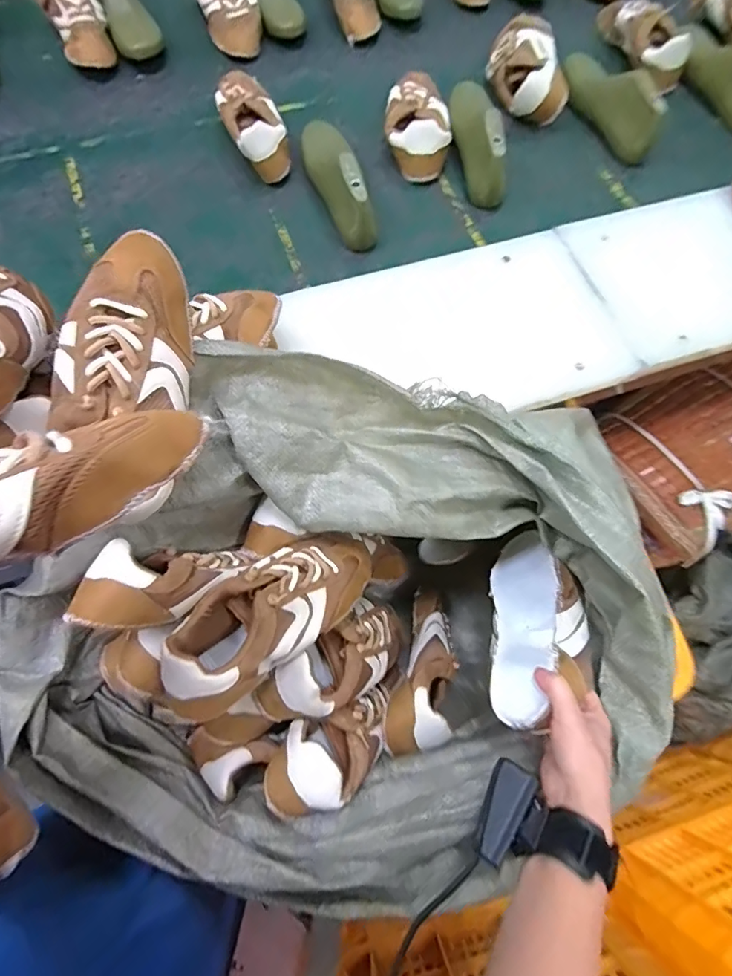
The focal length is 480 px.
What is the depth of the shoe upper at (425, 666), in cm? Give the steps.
Edges: (427, 591), (414, 753)
Actual size ≈ 20.3 cm
Size in the image = √((427 - 414)² + (753 - 591)²) = 163 px
Depth = focal length × actual size / size in the image = 480 × 20.3 / 163 = 59.8 cm
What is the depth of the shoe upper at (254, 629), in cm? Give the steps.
Edges: (162, 700), (363, 543)
Actual size ≈ 24.0 cm
Size in the image = √((363 - 162)² + (700 - 543)²) = 255 px
Depth = focal length × actual size / size in the image = 480 × 24.0 / 255 = 45.2 cm
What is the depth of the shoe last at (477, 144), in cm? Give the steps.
Edges: (467, 80), (496, 208)
Actual size ≈ 20.2 cm
Size in the image = √((496 - 467)² + (208 - 80)²) = 131 px
Depth = focal length × actual size / size in the image = 480 × 20.2 / 131 = 74.0 cm
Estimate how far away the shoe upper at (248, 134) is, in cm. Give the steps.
Edges: (225, 74), (287, 176)
Actual size ≈ 18.8 cm
Size in the image = √((287 - 225)² + (176 - 74)²) = 119 px
Depth = focal length × actual size / size in the image = 480 × 18.8 / 119 = 75.8 cm
